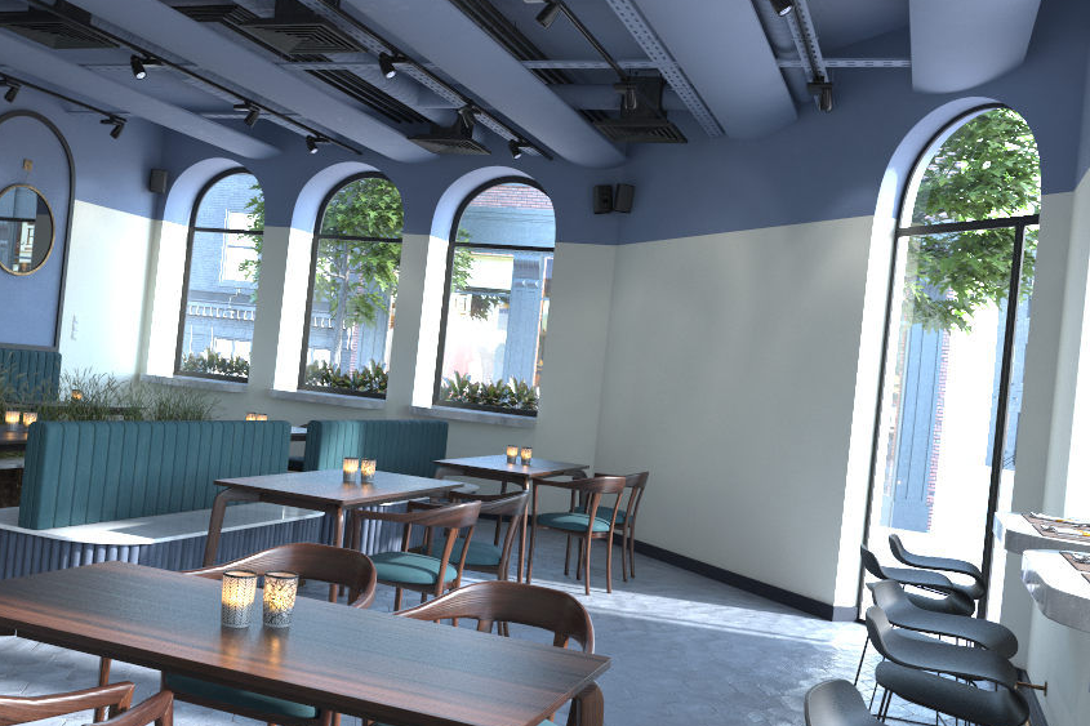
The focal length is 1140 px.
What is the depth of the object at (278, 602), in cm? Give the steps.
Opposite edges: (282, 570), (276, 627)
True size ≈ 13.3 cm
Apparent size = √((282 − 276)² + (627 − 570)²) = 57 px
Distance = focal length × true size ÷ apparent size = 1140 × 13.3 ÷ 57 = 266.0 cm
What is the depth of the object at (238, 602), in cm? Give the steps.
Opposite edges: (239, 570), (237, 627)
True size ≈ 13.2 cm
Apparent size = √((239 − 237)² + (627 − 570)²) = 57 px
Distance = focal length × true size ÷ apparent size = 1140 × 13.2 ÷ 57 = 264.0 cm
